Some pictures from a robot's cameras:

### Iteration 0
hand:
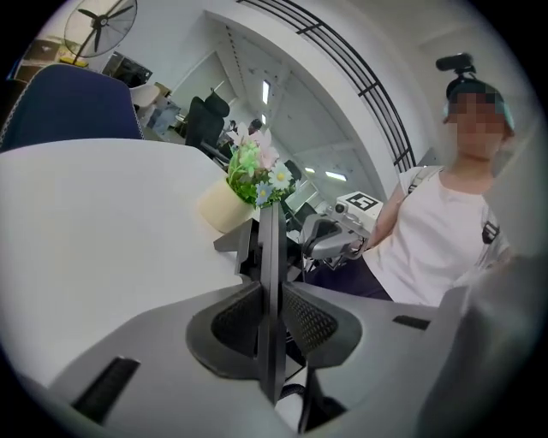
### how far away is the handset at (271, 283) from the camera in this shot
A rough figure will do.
approximately 10 cm

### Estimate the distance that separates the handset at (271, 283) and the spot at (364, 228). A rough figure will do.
approximately 17 cm

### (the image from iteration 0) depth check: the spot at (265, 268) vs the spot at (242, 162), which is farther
the spot at (242, 162)

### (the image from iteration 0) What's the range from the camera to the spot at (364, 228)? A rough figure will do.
approximately 18 cm


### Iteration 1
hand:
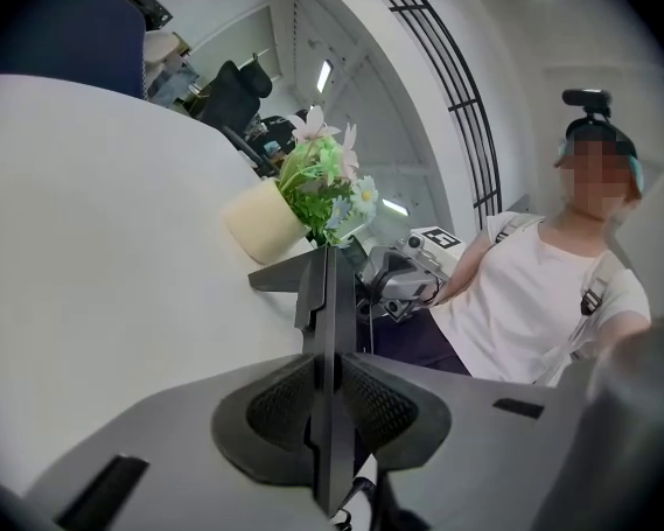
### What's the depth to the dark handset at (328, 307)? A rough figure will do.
approximately 11 cm

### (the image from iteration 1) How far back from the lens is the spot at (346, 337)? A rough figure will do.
approximately 11 cm

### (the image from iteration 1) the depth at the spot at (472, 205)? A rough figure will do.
approximately 216 cm

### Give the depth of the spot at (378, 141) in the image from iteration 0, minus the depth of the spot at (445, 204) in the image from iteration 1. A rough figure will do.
-67 cm

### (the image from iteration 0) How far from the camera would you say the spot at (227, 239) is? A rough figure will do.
approximately 18 cm

